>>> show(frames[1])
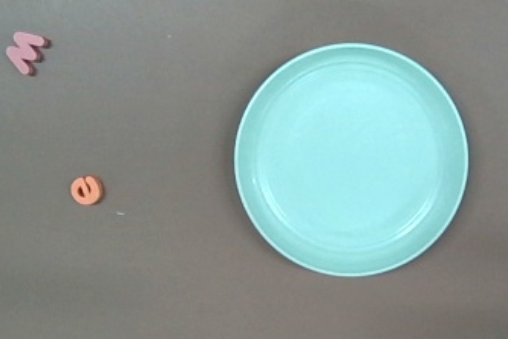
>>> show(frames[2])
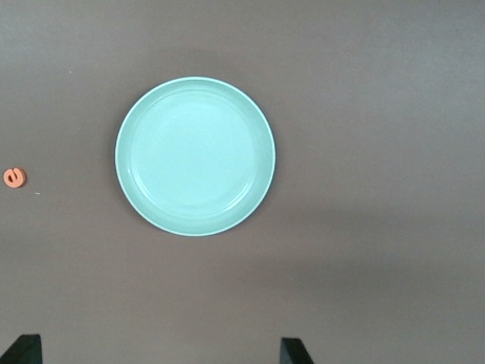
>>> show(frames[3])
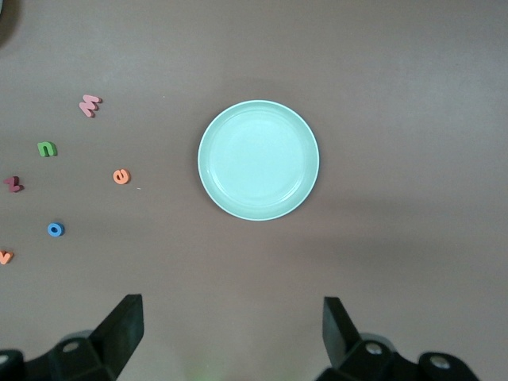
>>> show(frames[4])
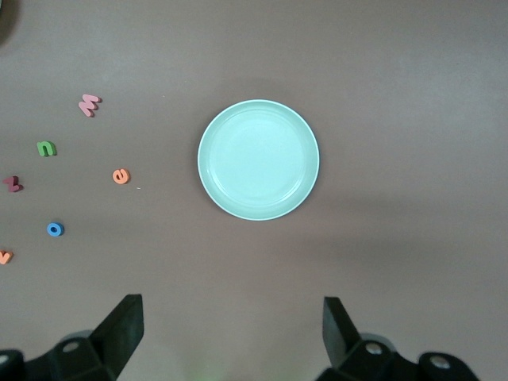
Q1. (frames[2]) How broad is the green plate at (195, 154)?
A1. 199 millimetres

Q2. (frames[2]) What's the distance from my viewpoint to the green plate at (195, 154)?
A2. 522 millimetres

